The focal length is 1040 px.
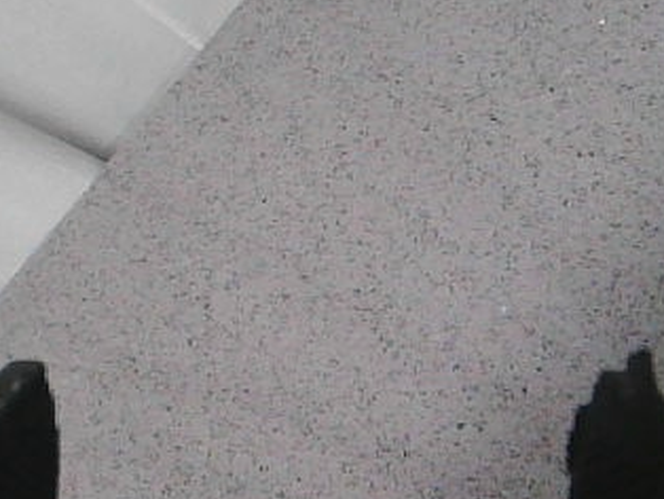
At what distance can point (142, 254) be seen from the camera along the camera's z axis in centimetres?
56.5

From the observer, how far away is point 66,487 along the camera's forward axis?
543 mm

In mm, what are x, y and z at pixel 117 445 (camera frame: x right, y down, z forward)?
(-107, 97, 535)

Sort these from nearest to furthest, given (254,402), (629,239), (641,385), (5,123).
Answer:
(641,385)
(629,239)
(254,402)
(5,123)

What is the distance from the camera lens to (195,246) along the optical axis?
54.8 centimetres

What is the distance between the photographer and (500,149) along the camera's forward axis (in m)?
0.47

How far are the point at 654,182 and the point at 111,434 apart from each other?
0.961ft

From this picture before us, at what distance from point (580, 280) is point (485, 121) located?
91 millimetres

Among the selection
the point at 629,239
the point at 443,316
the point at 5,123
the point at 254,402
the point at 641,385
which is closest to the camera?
the point at 641,385

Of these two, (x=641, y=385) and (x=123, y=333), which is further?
(x=123, y=333)

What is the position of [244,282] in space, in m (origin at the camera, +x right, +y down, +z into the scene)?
(-0.044, 0.016, 0.526)

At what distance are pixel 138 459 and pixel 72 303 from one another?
0.10 m

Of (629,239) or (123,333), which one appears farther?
(123,333)

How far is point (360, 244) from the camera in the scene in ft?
1.63

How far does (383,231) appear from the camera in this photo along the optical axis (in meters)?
0.49

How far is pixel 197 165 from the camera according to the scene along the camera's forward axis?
56.4 cm

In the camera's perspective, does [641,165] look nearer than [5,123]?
Yes

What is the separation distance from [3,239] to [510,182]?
0.29 metres

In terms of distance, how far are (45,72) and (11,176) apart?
2.33 inches

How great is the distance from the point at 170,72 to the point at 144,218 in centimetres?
8.6

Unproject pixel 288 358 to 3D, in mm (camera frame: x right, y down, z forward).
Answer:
(-20, 51, 498)

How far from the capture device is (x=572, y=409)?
1.389 ft

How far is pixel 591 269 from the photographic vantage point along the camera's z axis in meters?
0.44
